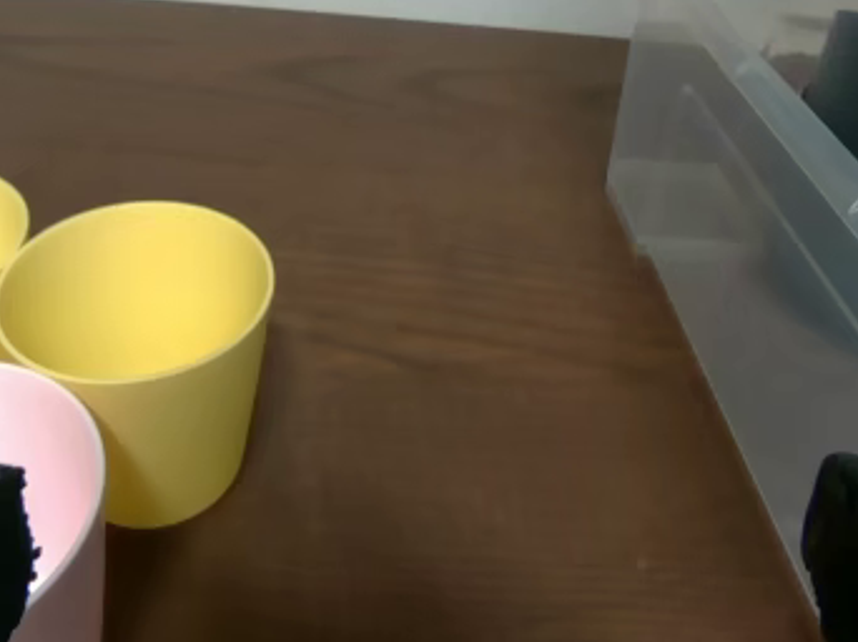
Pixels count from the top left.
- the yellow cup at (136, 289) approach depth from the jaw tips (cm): 16.4
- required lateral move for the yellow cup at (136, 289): left
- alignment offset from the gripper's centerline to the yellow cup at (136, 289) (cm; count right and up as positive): (-8.9, -7.1)
